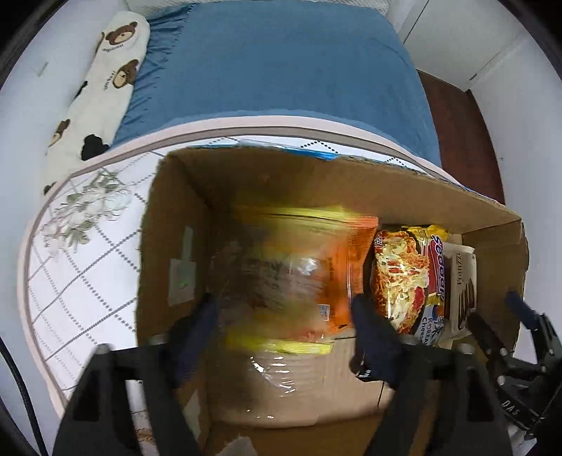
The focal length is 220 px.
**With the point at (x=133, y=316) as zero, what's the depth of the point at (x=161, y=91)?
A: 15.4 inches
B: 24.7 inches**
A

**With the point at (x=316, y=412) as zero, what's the depth of the point at (x=442, y=112)?
A: 23.7 inches
B: 34.0 inches**
B

**With the point at (x=183, y=256) as zero, what's the depth of the point at (x=347, y=300) (inches)?**
1.2 inches

**Guess how far the point at (x=168, y=210) is from the lens.
A: 7.8 inches
B: 1.0 inches
C: 2.0 inches
D: 4.0 inches**
D

**I'd like to know the distance between the point at (x=442, y=112) and the point at (x=316, y=412).
A: 628.3 inches
B: 303.2 inches
C: 70.6 inches
D: 146.3 inches**
C

**Now find how far the point at (x=161, y=91) is from the point at (x=347, y=300).
A: 54.5 inches
B: 20.5 inches
C: 33.4 inches**
C

